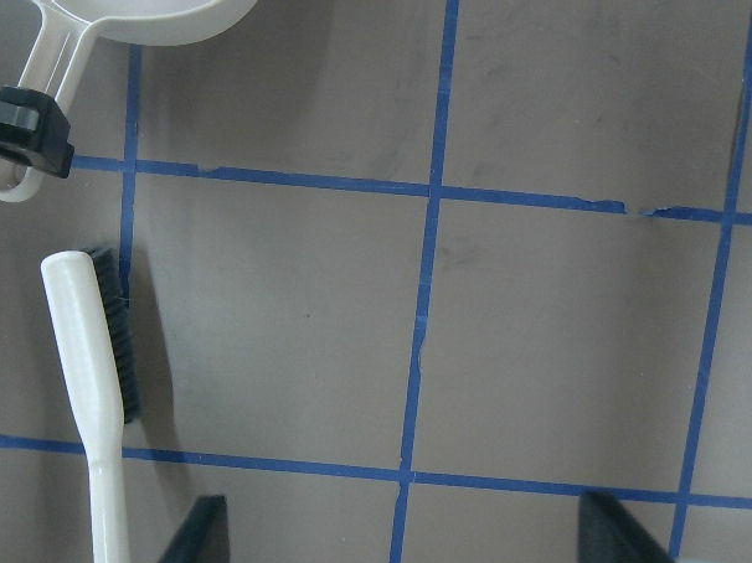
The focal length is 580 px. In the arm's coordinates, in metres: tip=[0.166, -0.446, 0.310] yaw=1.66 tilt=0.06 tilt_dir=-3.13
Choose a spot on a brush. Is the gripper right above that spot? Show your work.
Brush: pixel (80, 279)
Spot straight below the gripper: (374, 351)
Error right in the image ≈ -0.211 m
Error up in the image ≈ 0.066 m
Image right, in the arm's axes = (cos(yaw), sin(yaw)) = (cos(1.66), sin(1.66)) = (-0.089, 0.996)
Image up, in the arm's axes = (-sin(yaw), cos(yaw)) = (-0.996, -0.089)
Move = error right · image right + error up · image up = -0.211 · (-0.089, 0.996) + 0.066 · (-0.996, -0.089) = (-0.047, -0.216) m
Goal = tip + move = (0.166, -0.446) + (-0.047, -0.216) = (0.119, -0.662) m
Length of the move = √((-0.047)² + (-0.216)²) = 0.221 m
Lined up (within 0.02 m)? 0.221 ≥ 0.02, so no
